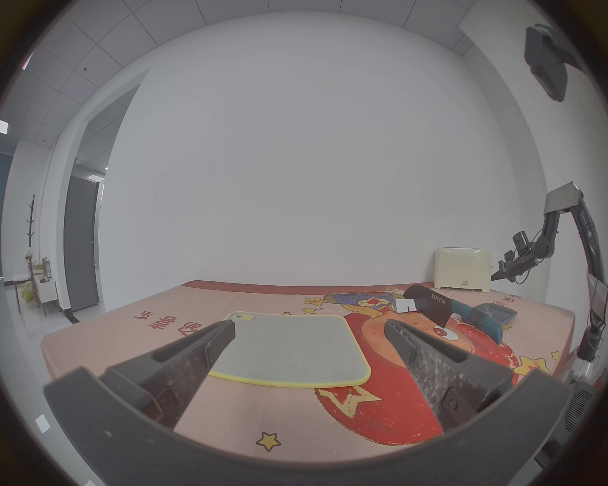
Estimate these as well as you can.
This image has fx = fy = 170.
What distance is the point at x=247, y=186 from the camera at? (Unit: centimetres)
61.5 centimetres
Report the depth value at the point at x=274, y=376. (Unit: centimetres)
17.2 centimetres
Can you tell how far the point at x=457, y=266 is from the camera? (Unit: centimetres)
47.6 centimetres
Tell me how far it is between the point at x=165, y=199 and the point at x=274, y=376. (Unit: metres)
0.832 metres
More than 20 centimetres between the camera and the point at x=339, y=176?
yes
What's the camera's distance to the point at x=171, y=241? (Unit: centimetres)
60.8 centimetres
